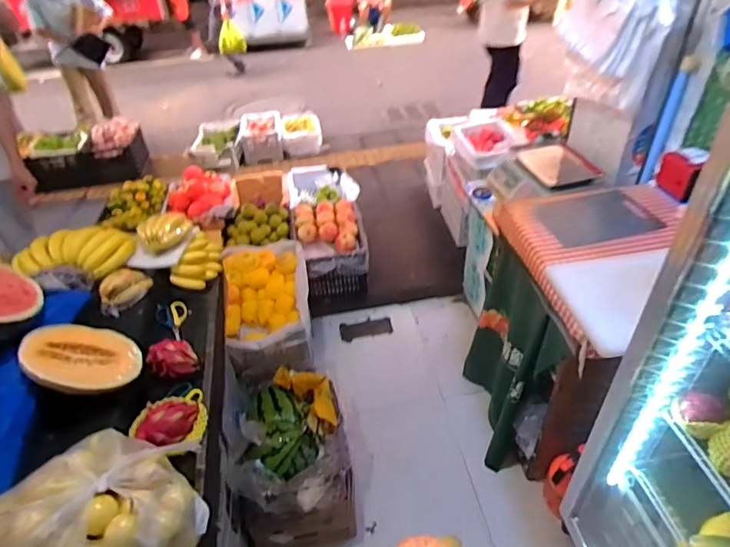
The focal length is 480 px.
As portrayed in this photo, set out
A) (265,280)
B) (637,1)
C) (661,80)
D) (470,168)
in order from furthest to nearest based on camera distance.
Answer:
(470,168), (265,280), (661,80), (637,1)

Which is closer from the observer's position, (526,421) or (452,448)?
(526,421)

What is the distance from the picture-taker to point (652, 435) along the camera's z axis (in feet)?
3.700

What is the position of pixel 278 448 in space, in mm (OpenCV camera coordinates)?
(-290, 587, 1596)

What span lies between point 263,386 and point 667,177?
165.7 cm

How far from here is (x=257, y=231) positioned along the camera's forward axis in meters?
2.595

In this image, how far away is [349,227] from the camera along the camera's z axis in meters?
2.536

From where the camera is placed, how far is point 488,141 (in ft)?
8.690

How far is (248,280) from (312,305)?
483mm

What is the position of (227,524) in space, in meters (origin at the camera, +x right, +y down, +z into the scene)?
(-0.414, 0.757, 1.434)

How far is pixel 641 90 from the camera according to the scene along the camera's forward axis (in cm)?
159.3

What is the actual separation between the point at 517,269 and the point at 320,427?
891 millimetres

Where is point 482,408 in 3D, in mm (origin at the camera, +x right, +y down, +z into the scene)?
(488, 558, 1968)

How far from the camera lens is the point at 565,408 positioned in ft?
4.634

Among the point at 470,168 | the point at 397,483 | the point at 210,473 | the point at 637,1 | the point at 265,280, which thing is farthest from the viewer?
the point at 470,168

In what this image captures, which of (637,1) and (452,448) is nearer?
(637,1)

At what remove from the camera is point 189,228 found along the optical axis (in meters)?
1.366

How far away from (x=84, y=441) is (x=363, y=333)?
1.703 metres

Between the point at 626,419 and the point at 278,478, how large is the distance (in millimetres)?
1042

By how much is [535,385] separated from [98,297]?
1.284 meters

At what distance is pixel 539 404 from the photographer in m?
1.547

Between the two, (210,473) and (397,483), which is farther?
(397,483)

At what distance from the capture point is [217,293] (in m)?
1.310
